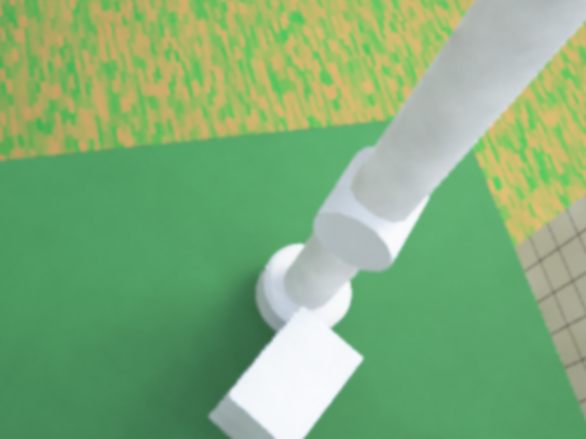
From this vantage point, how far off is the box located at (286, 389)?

567 mm

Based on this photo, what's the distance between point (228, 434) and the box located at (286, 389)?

80 mm

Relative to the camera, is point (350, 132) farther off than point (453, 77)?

yes

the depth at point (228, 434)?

617 mm

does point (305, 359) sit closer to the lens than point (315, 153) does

yes

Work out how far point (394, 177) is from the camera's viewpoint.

455 mm

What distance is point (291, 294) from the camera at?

635 mm

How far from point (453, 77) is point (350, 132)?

387 mm

